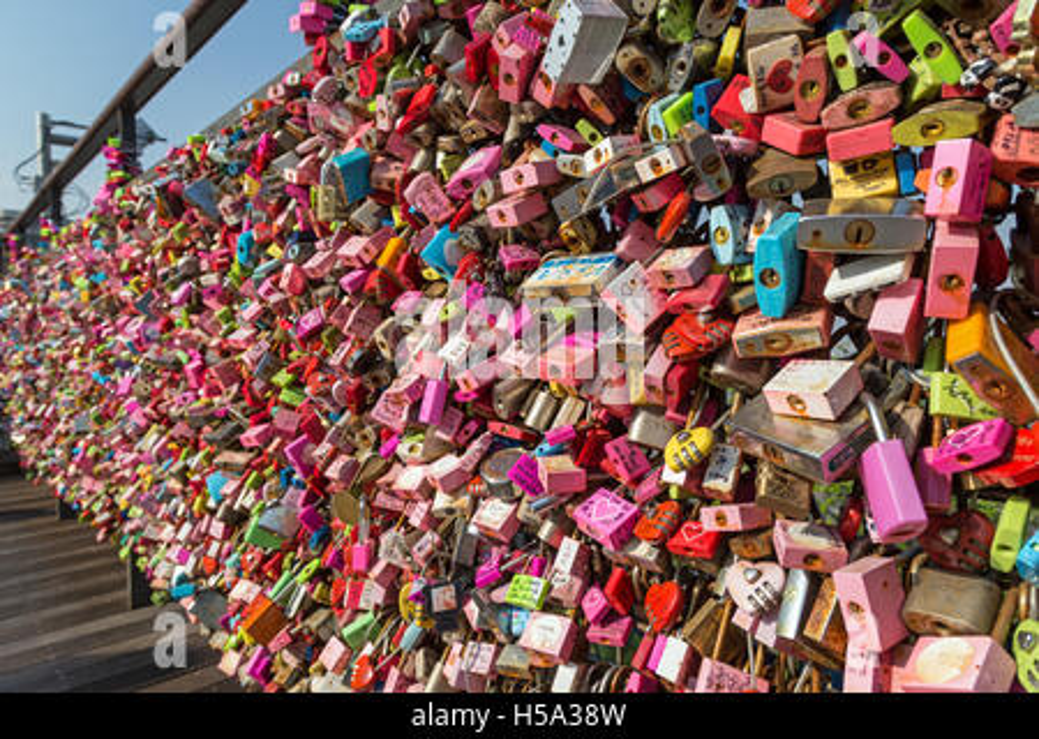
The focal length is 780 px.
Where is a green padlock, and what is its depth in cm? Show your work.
Location: (1010, 534)
Opposite edges: (998, 571), (1021, 497)
Apparent size = √((1021 − 998)² + (571 − 497)²) = 77 px
Physical size ≈ 3.5 cm
Depth = focal length × physical size / apparent size = 780 × 3.5 / 77 = 35.5 cm
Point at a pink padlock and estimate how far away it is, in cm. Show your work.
Location: (952, 271)
Opposite edges: (943, 317), (959, 225)
Apparent size = √((959 − 943)² + (317 − 225)²) = 93 px
Physical size ≈ 4.4 cm
Depth = focal length × physical size / apparent size = 780 × 4.4 / 93 = 36.9 cm
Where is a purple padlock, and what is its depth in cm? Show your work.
Location: (890, 483)
Opposite edges: (866, 393), (903, 539)
Apparent size = √((903 − 866)² + (539 − 393)²) = 151 px
Physical size ≈ 7.2 cm
Depth = focal length × physical size / apparent size = 780 × 7.2 / 151 = 37.2 cm
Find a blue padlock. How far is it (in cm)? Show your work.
Location: (779, 266)
Opposite edges: (774, 317), (783, 213)
Apparent size = √((783 − 774)² + (317 − 213)²) = 104 px
Physical size ≈ 5.5 cm
Depth = focal length × physical size / apparent size = 780 × 5.5 / 104 = 41.2 cm
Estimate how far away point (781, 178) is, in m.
0.424
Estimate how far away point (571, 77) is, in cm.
49.6
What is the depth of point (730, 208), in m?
0.446
